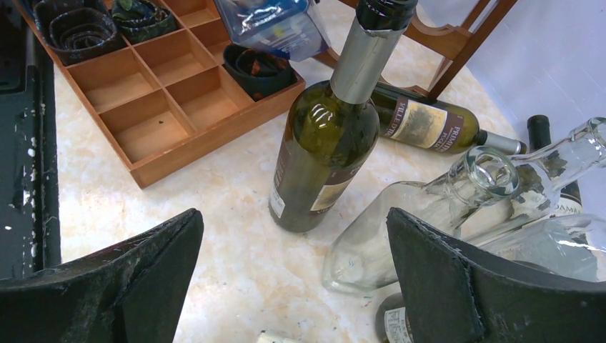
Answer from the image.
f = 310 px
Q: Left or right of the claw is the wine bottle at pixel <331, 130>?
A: Right.
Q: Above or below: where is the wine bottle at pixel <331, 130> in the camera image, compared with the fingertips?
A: Above.
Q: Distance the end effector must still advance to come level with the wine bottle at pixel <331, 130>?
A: 86 mm.
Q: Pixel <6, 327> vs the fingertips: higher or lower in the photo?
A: Lower.
